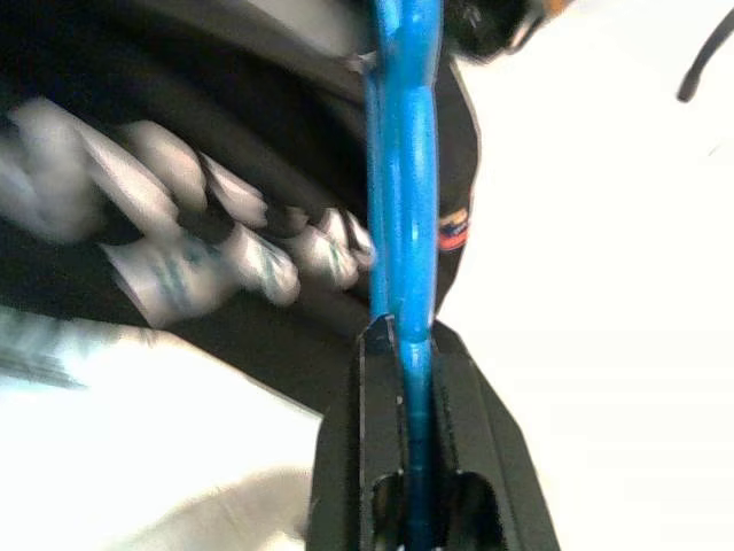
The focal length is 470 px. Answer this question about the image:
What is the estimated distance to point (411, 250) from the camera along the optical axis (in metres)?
0.098

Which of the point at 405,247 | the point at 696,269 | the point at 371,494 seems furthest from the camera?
the point at 696,269

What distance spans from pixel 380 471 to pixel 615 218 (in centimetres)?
89.8

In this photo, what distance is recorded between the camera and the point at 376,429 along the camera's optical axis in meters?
0.069

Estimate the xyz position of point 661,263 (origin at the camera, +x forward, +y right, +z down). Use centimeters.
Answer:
(78.9, 51.0, -1.6)

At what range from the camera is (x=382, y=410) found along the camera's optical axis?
2.85 inches

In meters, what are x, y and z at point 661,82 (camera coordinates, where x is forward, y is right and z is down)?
(0.888, 0.574, -0.371)

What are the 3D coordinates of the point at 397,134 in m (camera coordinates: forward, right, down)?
(0.099, 0.007, -0.030)

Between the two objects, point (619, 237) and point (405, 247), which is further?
point (619, 237)

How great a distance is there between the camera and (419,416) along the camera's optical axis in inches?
3.20

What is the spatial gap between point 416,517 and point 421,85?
0.270ft

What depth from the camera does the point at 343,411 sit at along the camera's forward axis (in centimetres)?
7.6

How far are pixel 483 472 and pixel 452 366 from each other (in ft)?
0.067

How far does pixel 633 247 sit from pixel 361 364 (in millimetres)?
865

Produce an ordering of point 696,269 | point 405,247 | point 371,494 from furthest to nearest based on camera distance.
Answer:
1. point 696,269
2. point 405,247
3. point 371,494

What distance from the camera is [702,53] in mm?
850

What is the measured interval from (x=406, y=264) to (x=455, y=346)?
0.020 m

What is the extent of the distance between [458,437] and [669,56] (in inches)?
43.57

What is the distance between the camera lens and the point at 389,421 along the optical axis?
0.232 ft

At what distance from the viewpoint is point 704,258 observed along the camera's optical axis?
792 millimetres

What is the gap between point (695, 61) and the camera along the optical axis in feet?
2.799

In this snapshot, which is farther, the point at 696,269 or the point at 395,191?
the point at 696,269
